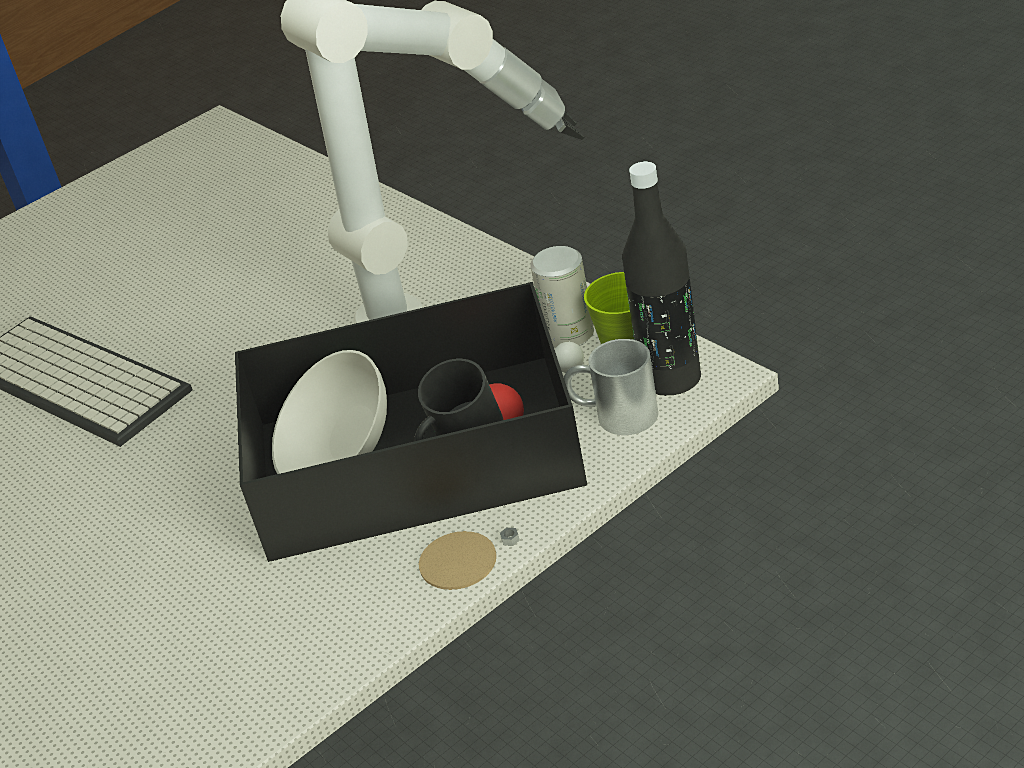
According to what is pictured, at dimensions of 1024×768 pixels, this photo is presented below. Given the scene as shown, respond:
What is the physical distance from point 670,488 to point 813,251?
0.816m

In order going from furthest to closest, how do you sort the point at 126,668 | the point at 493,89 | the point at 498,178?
the point at 498,178 → the point at 493,89 → the point at 126,668

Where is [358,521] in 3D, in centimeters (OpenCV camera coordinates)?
(-17.6, 15.8, 178.9)

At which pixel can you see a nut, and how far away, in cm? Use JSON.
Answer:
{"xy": [508, 539], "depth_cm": 174.9}

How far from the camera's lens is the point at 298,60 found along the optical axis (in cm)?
473.4

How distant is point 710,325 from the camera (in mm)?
3344

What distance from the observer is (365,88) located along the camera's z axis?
14.794 feet

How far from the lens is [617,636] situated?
2693 millimetres

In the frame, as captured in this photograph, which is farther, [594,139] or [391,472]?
[594,139]

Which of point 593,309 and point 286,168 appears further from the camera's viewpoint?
point 286,168

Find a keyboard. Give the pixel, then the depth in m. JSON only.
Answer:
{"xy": [84, 381], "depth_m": 2.127}

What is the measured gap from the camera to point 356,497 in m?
1.767

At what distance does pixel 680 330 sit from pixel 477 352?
0.914ft

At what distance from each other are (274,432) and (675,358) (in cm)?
49.7

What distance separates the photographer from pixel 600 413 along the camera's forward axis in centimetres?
187.4

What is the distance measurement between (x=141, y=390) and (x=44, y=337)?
23.5 centimetres

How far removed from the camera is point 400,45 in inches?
76.51

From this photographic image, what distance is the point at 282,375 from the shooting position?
1964mm

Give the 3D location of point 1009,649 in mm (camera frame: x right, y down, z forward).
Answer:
(806, 430, 2528)
